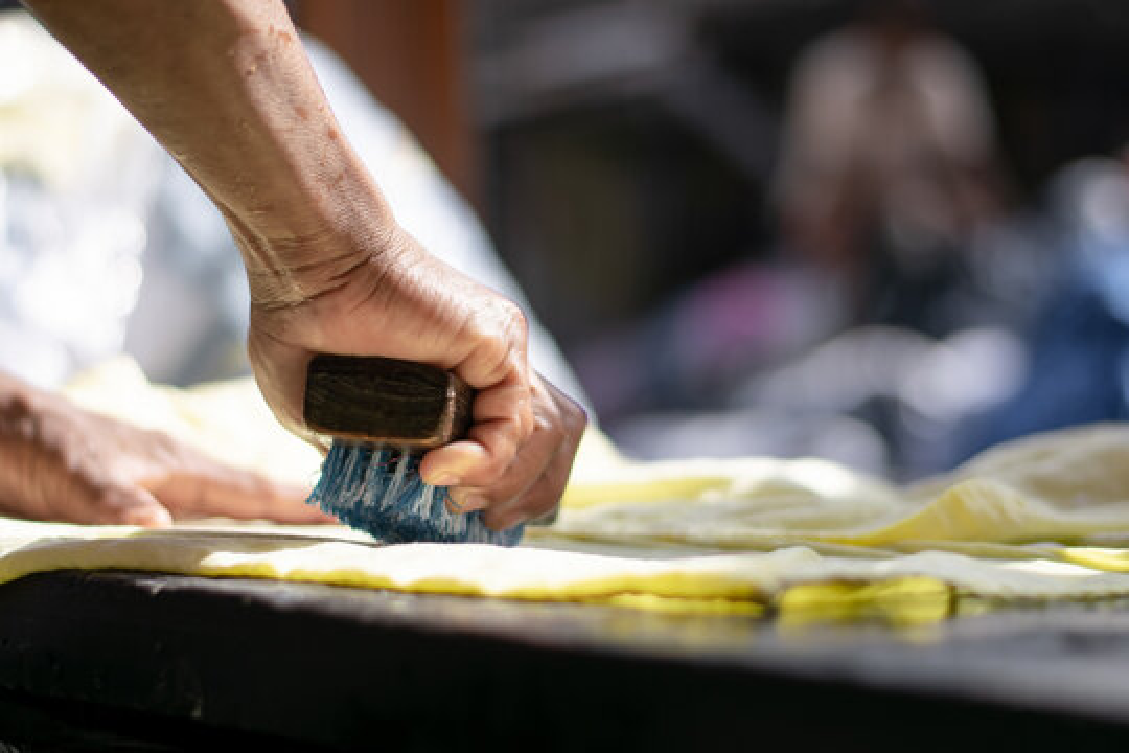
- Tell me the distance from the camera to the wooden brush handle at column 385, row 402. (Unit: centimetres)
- About 55.9cm from the camera.
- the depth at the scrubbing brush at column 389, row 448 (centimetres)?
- I'd say 57.6cm.
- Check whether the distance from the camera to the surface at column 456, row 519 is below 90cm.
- yes
